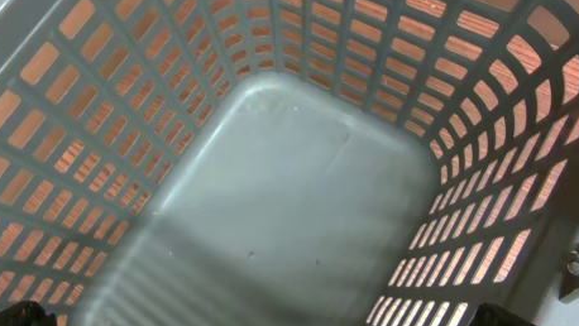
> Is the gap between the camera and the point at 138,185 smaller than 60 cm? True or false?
true
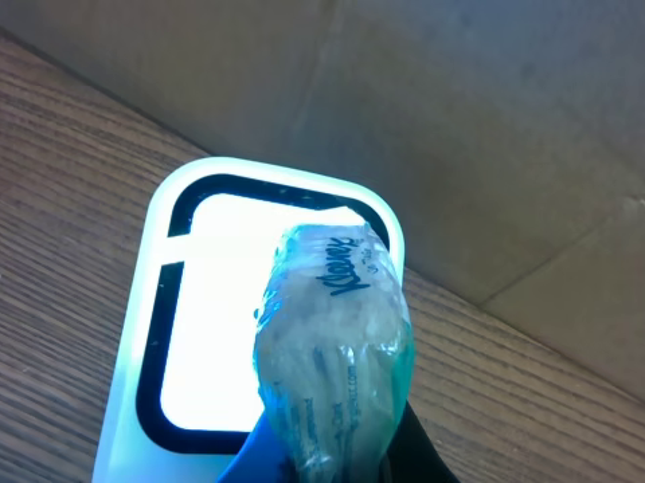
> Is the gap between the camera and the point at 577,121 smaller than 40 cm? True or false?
true
